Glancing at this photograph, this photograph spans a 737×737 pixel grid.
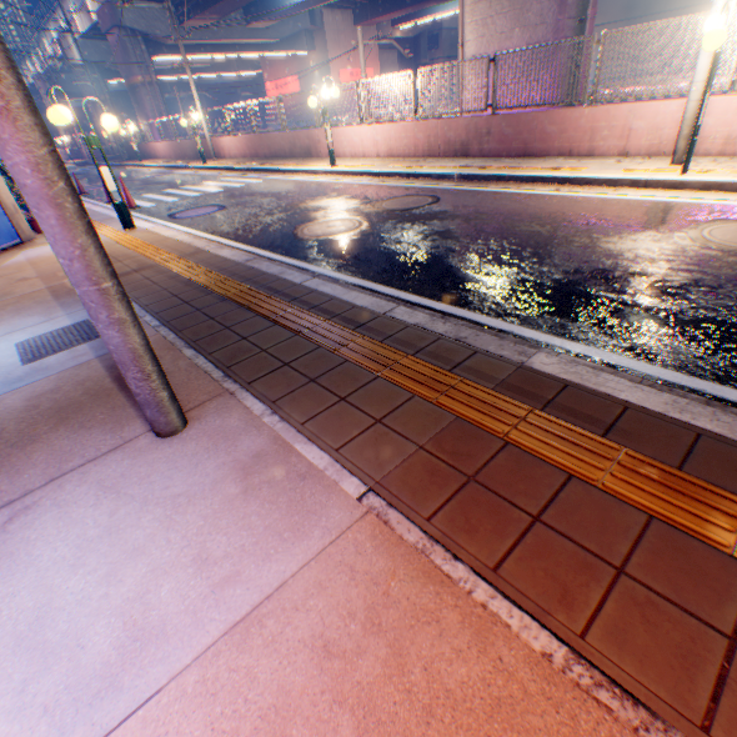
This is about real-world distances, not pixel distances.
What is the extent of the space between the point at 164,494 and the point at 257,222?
7542 mm

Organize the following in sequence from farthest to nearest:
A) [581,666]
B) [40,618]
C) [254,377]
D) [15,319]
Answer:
[15,319] → [254,377] → [40,618] → [581,666]

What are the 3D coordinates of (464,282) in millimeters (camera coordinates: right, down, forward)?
(1100, -979, 4577)

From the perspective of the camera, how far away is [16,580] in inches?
71.2

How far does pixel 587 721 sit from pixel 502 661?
0.26m

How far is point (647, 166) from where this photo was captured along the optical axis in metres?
7.81

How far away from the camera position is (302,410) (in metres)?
2.60

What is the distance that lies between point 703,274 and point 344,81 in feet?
147

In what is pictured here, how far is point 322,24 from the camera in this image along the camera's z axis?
36476 millimetres

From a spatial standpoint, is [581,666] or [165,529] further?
[165,529]

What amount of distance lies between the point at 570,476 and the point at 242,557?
1.57m

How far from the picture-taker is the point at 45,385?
328cm

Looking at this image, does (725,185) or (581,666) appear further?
(725,185)

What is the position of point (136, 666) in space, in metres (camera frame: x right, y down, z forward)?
(-0.84, 1.08, 1.45)

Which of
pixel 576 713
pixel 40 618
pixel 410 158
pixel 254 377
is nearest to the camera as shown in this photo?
pixel 576 713

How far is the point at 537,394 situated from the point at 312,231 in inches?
235

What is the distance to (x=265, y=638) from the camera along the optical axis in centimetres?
147

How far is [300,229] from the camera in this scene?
7659 millimetres

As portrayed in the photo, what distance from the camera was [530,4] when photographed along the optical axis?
33.2 ft

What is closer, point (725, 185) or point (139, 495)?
point (139, 495)

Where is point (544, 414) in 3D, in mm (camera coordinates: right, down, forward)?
(1010, 263, 2277)

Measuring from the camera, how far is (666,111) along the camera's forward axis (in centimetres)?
785

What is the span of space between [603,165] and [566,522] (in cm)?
931
